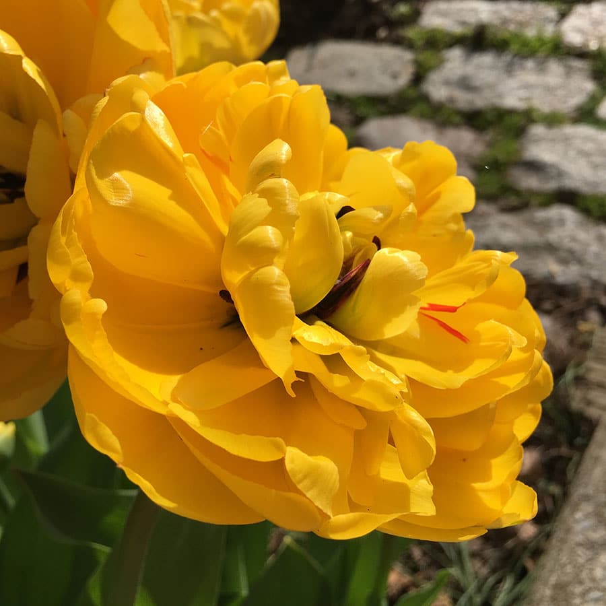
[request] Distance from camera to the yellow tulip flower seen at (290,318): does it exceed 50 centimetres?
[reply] no
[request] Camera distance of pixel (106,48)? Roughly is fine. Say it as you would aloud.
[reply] twenty-four centimetres
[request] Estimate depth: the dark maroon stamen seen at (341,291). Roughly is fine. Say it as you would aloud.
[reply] twenty-five centimetres
